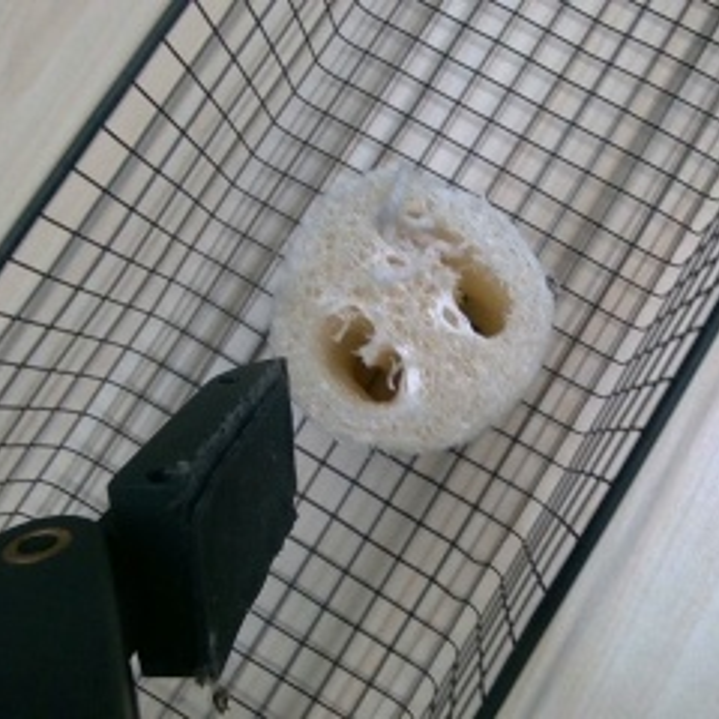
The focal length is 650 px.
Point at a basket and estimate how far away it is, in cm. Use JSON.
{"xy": [630, 118], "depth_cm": 22.7}
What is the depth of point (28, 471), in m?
0.218
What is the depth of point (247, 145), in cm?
21.9
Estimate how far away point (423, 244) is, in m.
0.138
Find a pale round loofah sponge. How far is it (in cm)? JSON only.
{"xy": [414, 295], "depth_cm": 14.0}
